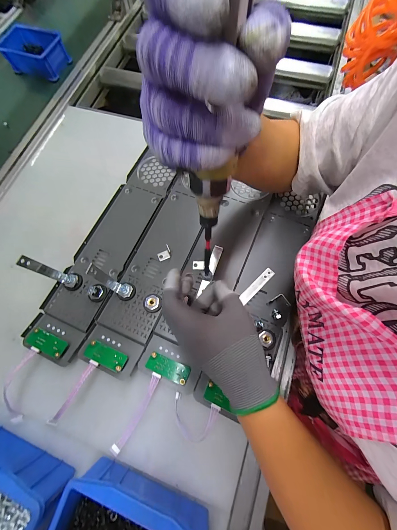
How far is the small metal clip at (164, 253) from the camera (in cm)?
38.5
